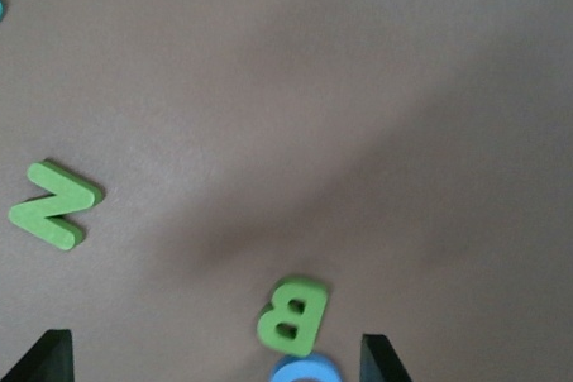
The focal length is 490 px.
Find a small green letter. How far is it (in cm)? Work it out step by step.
Pixel: (290, 321)
Endpoints: (280, 350), (303, 278)
Span in pixels = √((303 − 280)² + (350 − 278)²) = 76 px
True span ≈ 3.3 cm
Depth = focal length × true span ÷ span in pixels = 490 × 3.3 ÷ 76 = 21.3 cm
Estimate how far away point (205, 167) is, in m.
0.209
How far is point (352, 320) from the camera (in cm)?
21.4
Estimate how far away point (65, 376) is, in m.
0.144
